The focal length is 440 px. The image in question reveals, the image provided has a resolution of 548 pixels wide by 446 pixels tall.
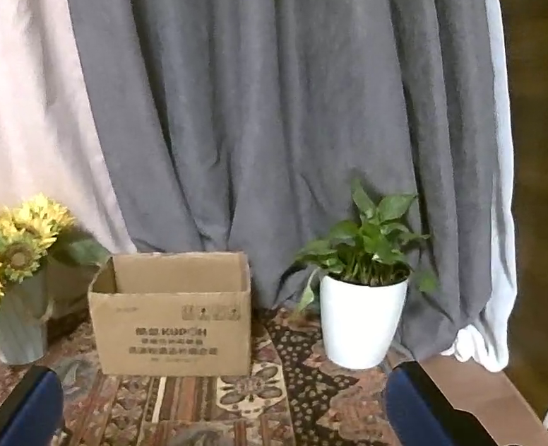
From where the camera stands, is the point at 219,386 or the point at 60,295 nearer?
the point at 219,386

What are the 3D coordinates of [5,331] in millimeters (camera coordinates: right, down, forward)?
(-420, 168, 574)

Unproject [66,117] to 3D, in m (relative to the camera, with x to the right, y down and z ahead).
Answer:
(-0.352, -0.187, 0.675)

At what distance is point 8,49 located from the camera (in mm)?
588

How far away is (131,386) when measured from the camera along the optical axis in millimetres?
588

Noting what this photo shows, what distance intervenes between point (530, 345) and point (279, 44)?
1.979 ft

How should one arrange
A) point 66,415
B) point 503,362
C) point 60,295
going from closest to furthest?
point 66,415 < point 503,362 < point 60,295

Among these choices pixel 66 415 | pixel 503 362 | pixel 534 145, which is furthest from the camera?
pixel 503 362

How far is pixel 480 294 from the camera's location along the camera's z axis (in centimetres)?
63.0

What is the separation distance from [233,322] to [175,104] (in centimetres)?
34.5

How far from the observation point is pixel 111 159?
28.97 inches

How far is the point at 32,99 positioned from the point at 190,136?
276 millimetres

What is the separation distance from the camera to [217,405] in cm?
56.0

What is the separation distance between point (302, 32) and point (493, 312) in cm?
54.7

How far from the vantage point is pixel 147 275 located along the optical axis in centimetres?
70.8

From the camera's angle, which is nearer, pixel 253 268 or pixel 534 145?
pixel 534 145

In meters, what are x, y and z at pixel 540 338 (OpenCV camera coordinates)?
(0.399, 0.162, 0.540)

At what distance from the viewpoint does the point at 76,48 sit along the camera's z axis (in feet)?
2.14

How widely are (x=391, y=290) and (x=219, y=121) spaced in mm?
376

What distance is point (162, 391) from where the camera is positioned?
585 mm

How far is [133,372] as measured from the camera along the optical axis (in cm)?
60.8

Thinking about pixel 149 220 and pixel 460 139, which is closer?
pixel 460 139

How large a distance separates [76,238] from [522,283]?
0.74 meters
